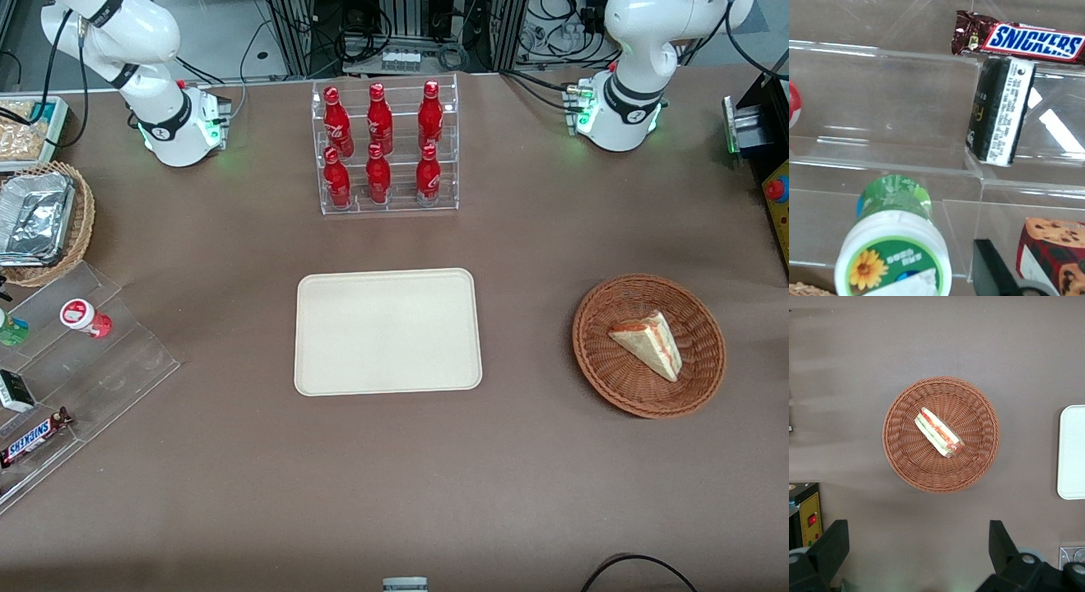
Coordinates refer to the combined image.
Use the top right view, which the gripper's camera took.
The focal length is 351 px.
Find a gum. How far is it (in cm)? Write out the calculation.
Pixel: (891, 260)
Edges: (846, 236), (951, 276)
Span in the image = √((951 - 846)² + (276 - 236)²) = 112 px
Physical span ≈ 5.3 cm
Depth = focal length · physical span / span in the image = 351 · 5.3 / 112 = 16.6 cm
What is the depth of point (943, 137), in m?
0.306
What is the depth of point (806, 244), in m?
0.251
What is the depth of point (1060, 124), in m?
0.368
